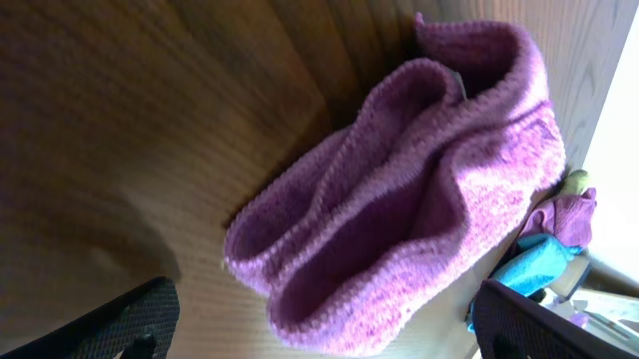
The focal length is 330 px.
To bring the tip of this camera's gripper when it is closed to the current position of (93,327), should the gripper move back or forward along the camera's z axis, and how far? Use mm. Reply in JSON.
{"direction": "back", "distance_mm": 31}

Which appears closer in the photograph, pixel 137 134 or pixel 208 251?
pixel 137 134

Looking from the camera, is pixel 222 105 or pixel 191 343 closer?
pixel 222 105

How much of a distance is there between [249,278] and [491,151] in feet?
0.27

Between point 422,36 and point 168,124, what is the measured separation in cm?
9.0

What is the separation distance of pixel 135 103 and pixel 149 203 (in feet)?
0.09

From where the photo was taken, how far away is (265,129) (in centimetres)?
9.9

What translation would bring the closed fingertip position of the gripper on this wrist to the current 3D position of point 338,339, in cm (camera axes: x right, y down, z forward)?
(0.6, 1.6, 0.4)

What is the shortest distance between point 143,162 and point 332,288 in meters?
0.06

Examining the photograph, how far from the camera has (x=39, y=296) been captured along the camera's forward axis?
0.08 m

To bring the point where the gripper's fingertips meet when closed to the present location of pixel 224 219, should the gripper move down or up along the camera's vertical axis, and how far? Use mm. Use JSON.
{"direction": "up", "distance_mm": 21}

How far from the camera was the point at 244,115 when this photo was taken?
3.60 inches

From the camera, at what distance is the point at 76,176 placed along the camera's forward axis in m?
0.07

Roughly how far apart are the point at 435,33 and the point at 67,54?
4.07 inches

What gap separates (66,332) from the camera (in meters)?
0.06

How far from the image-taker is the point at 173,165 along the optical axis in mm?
85

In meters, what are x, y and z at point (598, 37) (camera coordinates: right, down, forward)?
(0.256, -0.132, 0.298)

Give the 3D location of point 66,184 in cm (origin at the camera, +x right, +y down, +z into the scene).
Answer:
(-5.6, 0.1, 7.1)

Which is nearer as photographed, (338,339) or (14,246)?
(14,246)

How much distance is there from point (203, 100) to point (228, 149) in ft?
0.05

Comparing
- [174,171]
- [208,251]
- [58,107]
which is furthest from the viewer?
[208,251]

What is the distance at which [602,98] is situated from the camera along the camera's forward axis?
457mm

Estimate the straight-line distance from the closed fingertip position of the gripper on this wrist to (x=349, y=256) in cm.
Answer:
1.4

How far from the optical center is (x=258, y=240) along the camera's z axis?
10.2 centimetres

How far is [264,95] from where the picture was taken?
0.304ft

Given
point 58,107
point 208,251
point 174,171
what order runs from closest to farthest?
point 58,107 → point 174,171 → point 208,251

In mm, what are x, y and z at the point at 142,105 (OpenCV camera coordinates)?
(-41, -17, 73)
